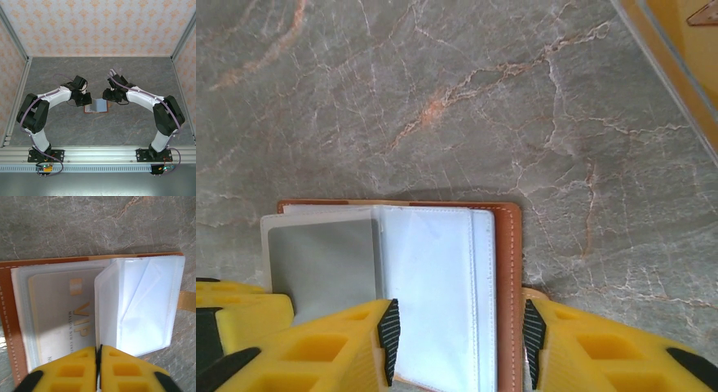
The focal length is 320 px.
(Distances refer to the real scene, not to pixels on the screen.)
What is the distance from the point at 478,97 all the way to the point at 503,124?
0.060 feet

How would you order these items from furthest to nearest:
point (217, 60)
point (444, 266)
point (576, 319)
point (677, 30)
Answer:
point (217, 60), point (444, 266), point (677, 30), point (576, 319)

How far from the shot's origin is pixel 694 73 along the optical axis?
116mm

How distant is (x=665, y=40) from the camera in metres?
0.12

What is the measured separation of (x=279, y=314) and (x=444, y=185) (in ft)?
0.34

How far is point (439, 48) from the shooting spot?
162 millimetres

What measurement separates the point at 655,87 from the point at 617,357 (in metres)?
0.11

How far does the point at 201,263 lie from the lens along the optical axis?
253 millimetres

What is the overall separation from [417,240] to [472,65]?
0.09 m

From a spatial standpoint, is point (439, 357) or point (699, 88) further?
point (439, 357)

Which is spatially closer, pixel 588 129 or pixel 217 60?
pixel 588 129

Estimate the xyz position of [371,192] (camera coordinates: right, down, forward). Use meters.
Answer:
(-0.052, -0.001, 0.184)

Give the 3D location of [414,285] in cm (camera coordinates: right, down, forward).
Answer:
(-2.4, 4.8, 16.7)

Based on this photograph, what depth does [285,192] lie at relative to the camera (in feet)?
0.69

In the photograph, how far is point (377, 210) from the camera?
17.2 centimetres

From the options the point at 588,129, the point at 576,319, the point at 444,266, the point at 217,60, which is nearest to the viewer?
the point at 576,319

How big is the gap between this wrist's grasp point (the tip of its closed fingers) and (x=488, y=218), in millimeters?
62

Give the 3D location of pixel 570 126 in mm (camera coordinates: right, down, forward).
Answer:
(49, -29, 141)

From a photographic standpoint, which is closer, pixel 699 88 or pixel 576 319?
pixel 576 319

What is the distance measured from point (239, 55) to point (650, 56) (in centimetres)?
25.0

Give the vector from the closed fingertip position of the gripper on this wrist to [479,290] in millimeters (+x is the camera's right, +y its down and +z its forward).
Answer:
(9, 12, 60)

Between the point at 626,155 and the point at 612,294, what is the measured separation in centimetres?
6.1

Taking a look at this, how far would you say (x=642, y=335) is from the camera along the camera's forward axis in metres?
0.07

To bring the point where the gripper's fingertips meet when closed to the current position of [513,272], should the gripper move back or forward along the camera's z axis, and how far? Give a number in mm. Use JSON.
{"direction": "forward", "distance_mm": 56}

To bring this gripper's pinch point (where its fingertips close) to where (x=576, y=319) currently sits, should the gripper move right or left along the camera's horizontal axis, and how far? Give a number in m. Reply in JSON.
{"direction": "right", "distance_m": 0.027}

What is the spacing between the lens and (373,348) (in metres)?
0.07

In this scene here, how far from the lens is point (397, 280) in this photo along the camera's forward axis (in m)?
0.17
